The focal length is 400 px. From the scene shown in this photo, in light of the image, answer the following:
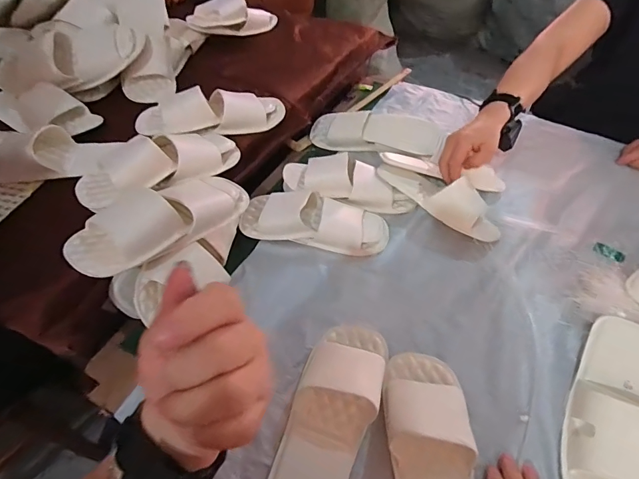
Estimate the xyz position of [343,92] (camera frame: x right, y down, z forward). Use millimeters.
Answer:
(58, -359, 992)

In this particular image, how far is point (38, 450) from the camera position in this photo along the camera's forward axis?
82.1cm

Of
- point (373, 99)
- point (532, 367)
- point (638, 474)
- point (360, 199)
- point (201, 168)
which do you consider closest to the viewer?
point (638, 474)

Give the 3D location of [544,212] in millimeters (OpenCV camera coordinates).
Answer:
(410, -48, 744)

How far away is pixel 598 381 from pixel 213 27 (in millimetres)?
931

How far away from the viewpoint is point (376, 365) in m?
0.491

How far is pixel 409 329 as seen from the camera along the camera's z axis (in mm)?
570

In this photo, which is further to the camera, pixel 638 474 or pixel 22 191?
pixel 22 191

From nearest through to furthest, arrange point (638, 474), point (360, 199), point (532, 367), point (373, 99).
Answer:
1. point (638, 474)
2. point (532, 367)
3. point (360, 199)
4. point (373, 99)

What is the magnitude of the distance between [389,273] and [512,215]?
278 millimetres

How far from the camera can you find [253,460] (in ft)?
1.476

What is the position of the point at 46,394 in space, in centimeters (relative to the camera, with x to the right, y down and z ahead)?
(-53.5, 30.5, 78.1)

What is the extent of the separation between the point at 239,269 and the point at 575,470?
0.489 metres

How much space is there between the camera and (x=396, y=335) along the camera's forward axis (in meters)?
0.565

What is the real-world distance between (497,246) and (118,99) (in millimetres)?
728

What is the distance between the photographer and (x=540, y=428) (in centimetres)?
48.2

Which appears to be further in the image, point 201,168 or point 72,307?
point 201,168

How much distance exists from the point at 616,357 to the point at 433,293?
0.238 metres

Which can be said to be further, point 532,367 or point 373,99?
point 373,99

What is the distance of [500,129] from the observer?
0.701 meters

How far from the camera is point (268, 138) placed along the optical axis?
727mm

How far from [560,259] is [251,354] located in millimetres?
621

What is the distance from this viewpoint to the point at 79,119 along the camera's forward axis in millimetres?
679
